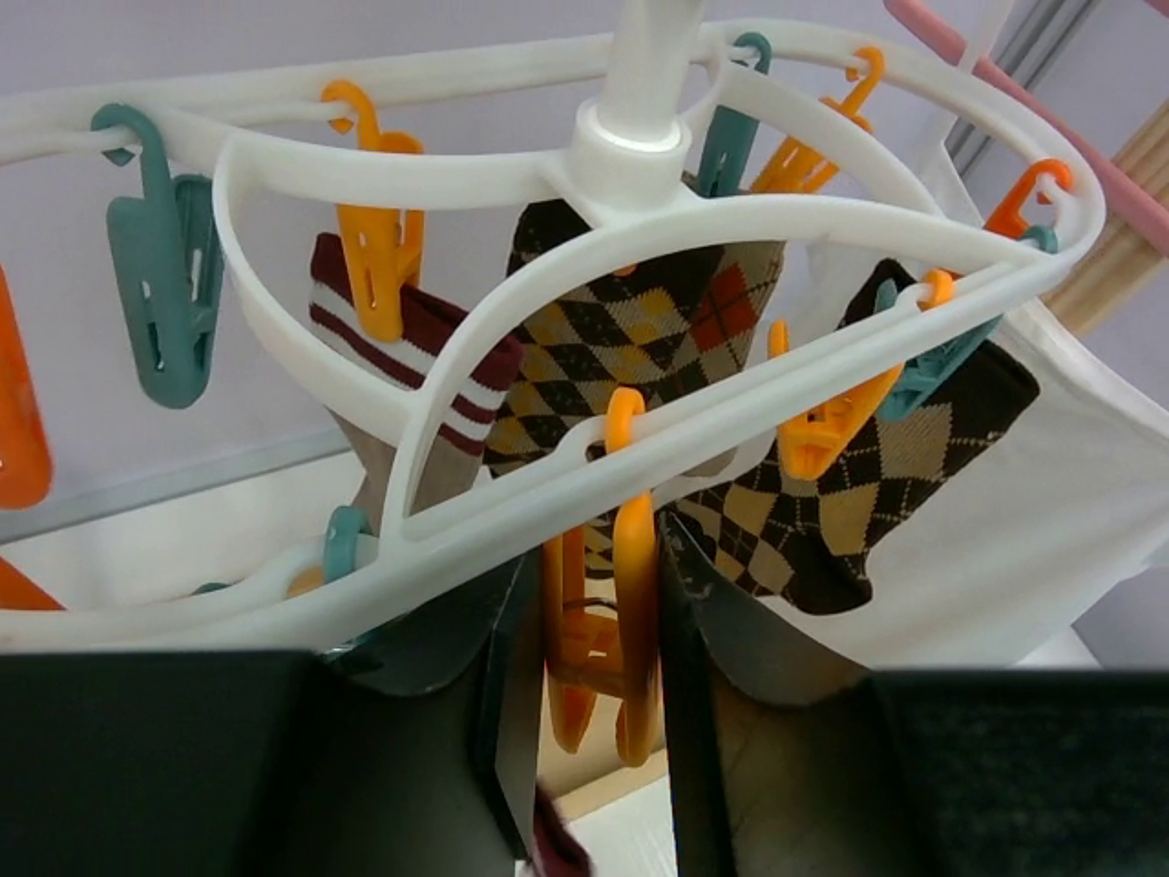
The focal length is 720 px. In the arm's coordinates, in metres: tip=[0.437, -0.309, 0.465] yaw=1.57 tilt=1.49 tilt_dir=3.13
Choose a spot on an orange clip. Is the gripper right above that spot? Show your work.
Orange clip: pixel (631, 549)
Going straight down, the gripper lands at: (598, 531)
Gap right in the image ≈ 0.000 m
Gap up in the image ≈ -0.019 m
Image right, in the arm's axes = (cos(yaw), sin(yaw)) = (cos(1.57), sin(1.57)) = (0.001, 1.000)
Image up, in the arm's axes = (-sin(yaw), cos(yaw)) = (-1.000, 0.001)
Move = gap right · image right + gap up · image up = 0.000 · (0.001, 1.000) + (-0.019) · (-1.000, 0.001) = (0.019, 0.000) m
Goal = tip + move = (0.437, -0.309) + (0.019, 0.000) = (0.456, -0.309) m
Length of the move = √(0.019² + 0.000²) = 0.019 m
Lined up (within 0.02 m)? 0.019 < 0.02, so yes
